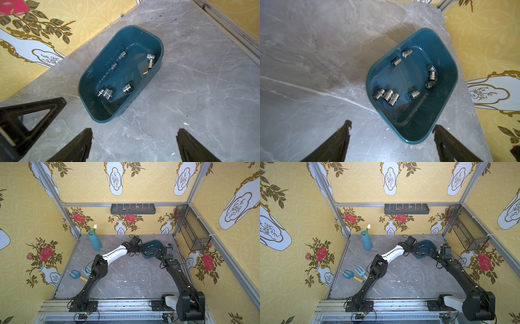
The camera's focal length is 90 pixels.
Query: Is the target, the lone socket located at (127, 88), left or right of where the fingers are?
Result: Left
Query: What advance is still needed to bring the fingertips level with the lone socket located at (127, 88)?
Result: 178 mm
